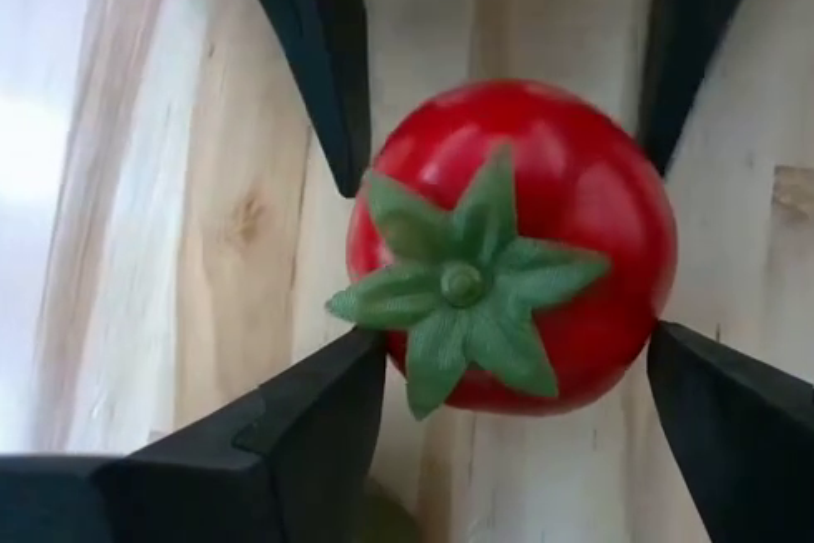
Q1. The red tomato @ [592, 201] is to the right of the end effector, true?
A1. yes

